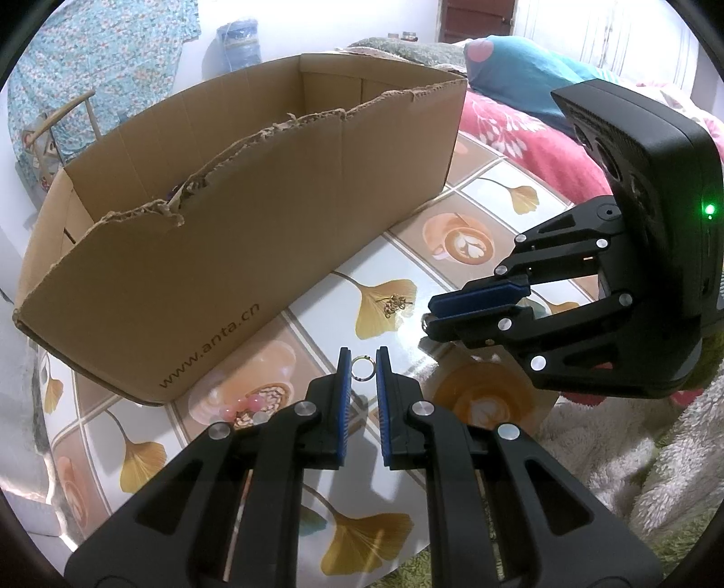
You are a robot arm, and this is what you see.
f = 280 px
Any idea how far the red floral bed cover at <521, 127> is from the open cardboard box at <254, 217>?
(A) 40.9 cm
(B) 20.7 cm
A
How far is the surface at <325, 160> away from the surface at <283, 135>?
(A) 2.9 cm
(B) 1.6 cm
A
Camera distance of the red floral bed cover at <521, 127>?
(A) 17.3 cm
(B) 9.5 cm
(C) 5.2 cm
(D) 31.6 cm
D
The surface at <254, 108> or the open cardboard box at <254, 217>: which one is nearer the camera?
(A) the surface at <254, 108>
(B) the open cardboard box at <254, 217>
B
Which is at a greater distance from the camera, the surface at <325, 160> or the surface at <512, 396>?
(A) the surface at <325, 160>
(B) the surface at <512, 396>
B
